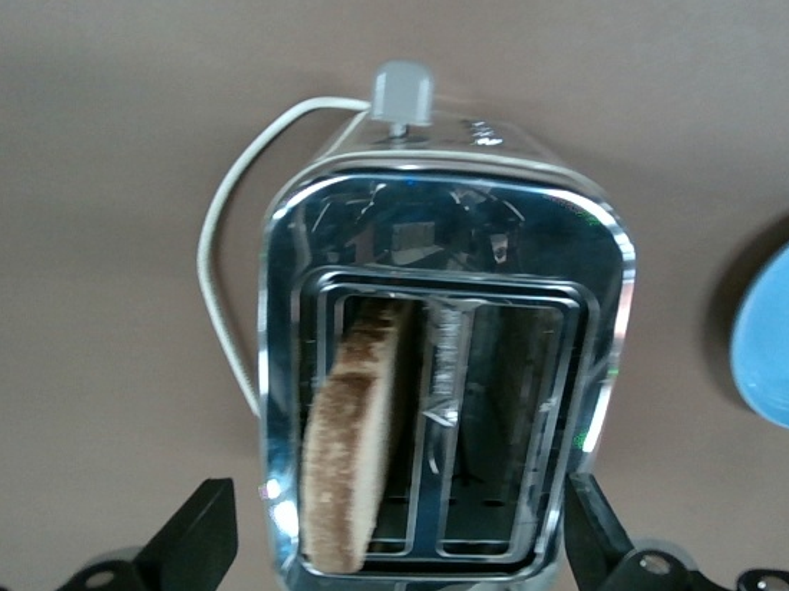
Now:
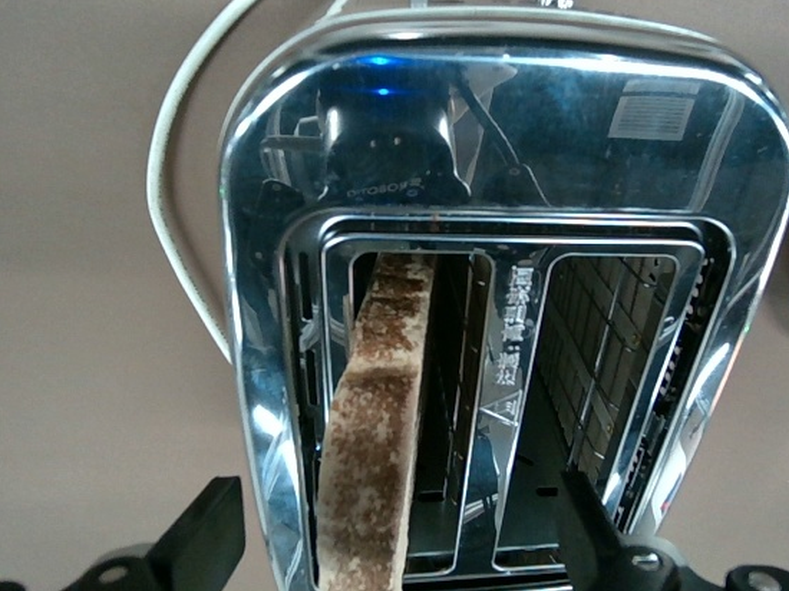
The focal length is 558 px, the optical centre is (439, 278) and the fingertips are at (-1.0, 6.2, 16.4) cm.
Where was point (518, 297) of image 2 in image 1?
[450, 330]
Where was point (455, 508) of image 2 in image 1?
[411, 499]
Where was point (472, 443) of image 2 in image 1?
[421, 443]
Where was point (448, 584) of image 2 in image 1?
[404, 565]
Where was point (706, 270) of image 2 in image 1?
[577, 319]
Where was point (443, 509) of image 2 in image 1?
[406, 509]
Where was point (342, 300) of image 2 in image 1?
[334, 327]
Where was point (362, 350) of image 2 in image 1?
[343, 360]
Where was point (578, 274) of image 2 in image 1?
[511, 325]
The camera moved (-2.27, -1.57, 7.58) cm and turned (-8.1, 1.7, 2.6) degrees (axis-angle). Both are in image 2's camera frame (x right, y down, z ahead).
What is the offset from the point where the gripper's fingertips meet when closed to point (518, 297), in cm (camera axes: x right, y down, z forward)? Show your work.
Match in image 1: (450, 330)
Lens distortion: small
Without the rotation = (450, 330) rotated by (8.1, -1.7, -2.6) degrees = (434, 251)
Disparity in x = 434 − 518 = -84 px
Pixels from centre = 434 − 439 = -5 px
Depth = (focal length × move right − pixels from centre × move ahead) / disparity = (558 × (-2.27) − (-5) × 7.58) / (-84) = (-1266.66 − (-37.9)) / (-84) = -1228.76 / (-84) = 14.6 cm
Right of the camera = (x − centre x) × depth / focal length = (518 − 439) × 14.6 / 558 = 2.1 cm
Down from the camera = (y − centre y) × depth / focal length = (297 − 278) × 14.6 / 558 = 0.5 cm
From the fingertips = (right, down, depth) − fingertips = (2.1, 0.5, 14.6) − (-1.0, 6.2, 16.4) = (3.1, -5.7, -1.8) cm
If I closed now, would that point be between the fingertips? no
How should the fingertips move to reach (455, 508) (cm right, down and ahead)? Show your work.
Match in image 1: (411, 499)
Lens distortion: small
Without the rotation = (411, 499) rotated by (8.1, -1.7, -2.6) degrees = (404, 414)
Disparity in y = 414 − 508 = -94 px
Pixels from centre = 414 − 278 = 136 px
Depth = (focal length × move down − pixels from centre × move ahead) / disparity = (558 × (-1.57) − 136 × 7.58) / (-94) = (-876.06 − 1030.88) / (-94) = -1906.94 / (-94) = 20.3 cm
Right of the camera = (x − centre x) × depth / focal length = (455 − 439) × 20.3 / 558 = 0.6 cm
Down from the camera = (y − centre y) × depth / focal length = (508 − 278) × 20.3 / 558 = 8.4 cm
From the fingertips = (right, down, depth) − fingertips = (0.6, 8.4, 20.3) − (-1.0, 6.2, 16.4) = (1.6, 2.2, 3.9) cm
If I closed now, would that point be between the fingertips? no
